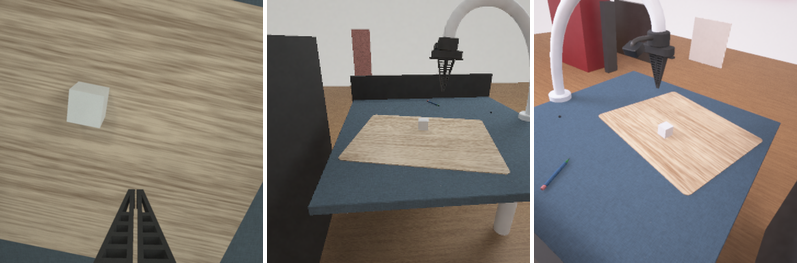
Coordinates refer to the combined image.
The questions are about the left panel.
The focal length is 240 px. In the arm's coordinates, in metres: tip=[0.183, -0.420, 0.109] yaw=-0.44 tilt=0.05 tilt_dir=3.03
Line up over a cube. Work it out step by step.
Cube: pixel (87, 104)
Going straight down, the gripper lands at: (141, 114)
Error right in the image ≈ -0.060 m
Error up in the image ≈ 0.025 m
Image right, in the arm's axes = (cos(yaw), sin(yaw)) = (cos(-0.44), sin(-0.44)) = (0.905, -0.426)
Image up, in the arm's axes = (-sin(yaw), cos(yaw)) = (0.426, 0.905)
Move = error right × image right + error up × image up = -0.060 × (0.905, -0.426) + 0.025 × (0.426, 0.905) = (-0.044, 0.048) m
Goal = tip + move = (0.183, -0.420) + (-0.044, 0.048) = (0.139, -0.372) m
Distance to move = √((-0.044)² + 0.048²) = 0.065 m
Lined up to begin with (within 0.02 m)? 0.065 ≥ 0.02, so no
